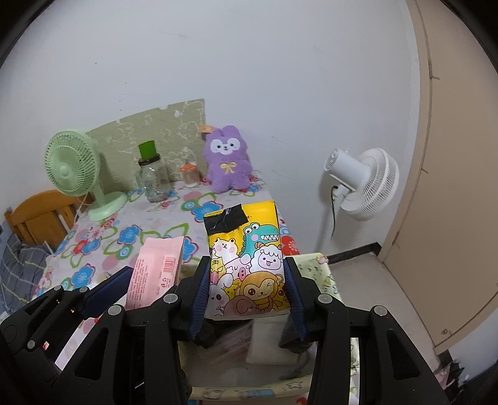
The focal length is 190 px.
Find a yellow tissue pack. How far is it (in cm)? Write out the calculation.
Position in the image: (246, 265)
Edges: (210, 265), (283, 257)
Apparent size = √((283 - 210)² + (265 - 257)²) = 73 px
True size ≈ 4.3 cm
Distance from the camera = focal length × true size / apparent size = 190 × 4.3 / 73 = 11.2 cm
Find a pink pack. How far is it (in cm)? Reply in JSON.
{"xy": [156, 271], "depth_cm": 12.5}
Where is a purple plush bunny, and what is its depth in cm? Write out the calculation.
Position in the image: (229, 159)
Edges: (206, 162), (248, 156)
Apparent size = √((248 - 206)² + (162 - 156)²) = 42 px
True size ≈ 13.1 cm
Distance from the camera = focal length × true size / apparent size = 190 × 13.1 / 42 = 59.3 cm
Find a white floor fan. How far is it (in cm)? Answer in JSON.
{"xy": [364, 184], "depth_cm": 56.9}
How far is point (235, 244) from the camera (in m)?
0.11
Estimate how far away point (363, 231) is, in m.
1.02
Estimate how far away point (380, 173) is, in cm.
50.4
